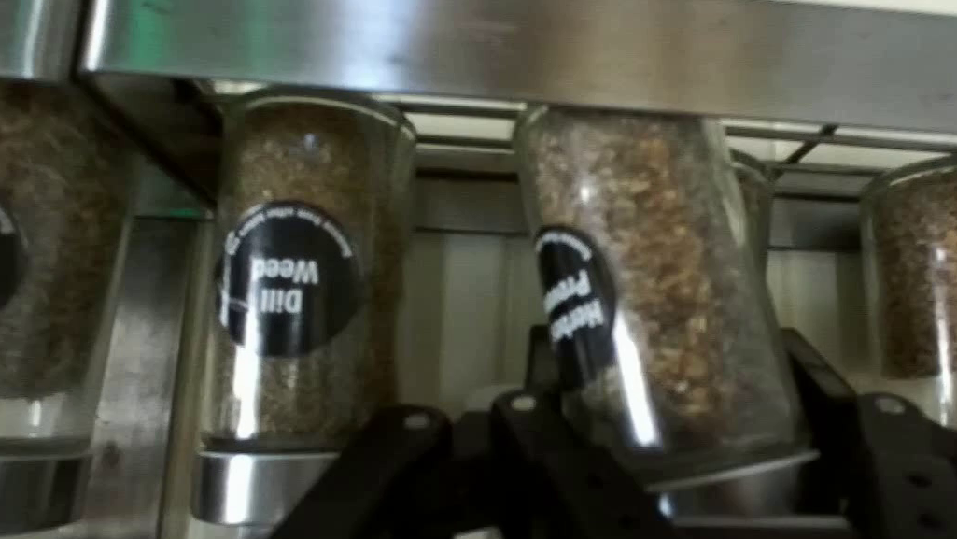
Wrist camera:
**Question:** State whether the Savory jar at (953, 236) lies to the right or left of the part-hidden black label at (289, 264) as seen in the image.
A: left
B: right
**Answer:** B

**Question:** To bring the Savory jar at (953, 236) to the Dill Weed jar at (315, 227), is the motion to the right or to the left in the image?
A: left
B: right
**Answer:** A

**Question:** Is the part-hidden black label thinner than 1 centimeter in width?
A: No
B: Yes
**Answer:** A

